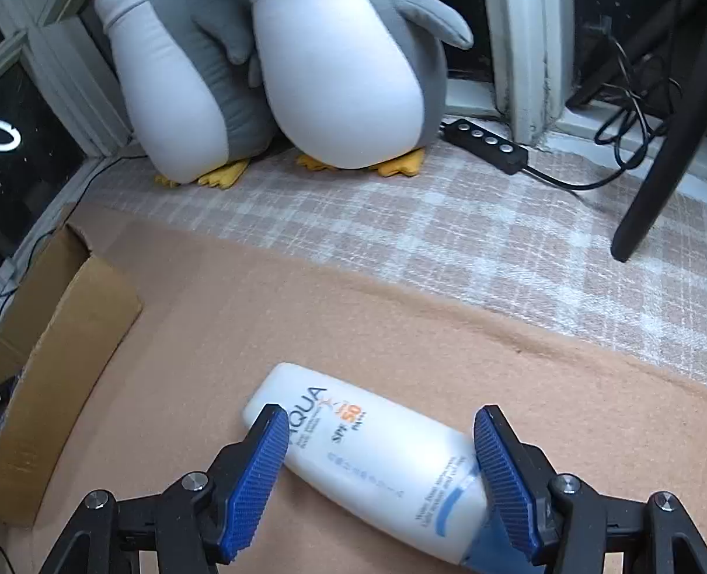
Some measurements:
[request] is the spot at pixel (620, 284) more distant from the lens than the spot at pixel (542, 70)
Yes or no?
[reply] No.
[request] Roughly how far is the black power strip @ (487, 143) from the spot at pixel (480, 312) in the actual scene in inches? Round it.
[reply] 5in.
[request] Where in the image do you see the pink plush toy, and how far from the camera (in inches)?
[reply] No pink plush toy in view.
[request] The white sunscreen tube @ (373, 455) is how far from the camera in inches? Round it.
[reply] 5in.
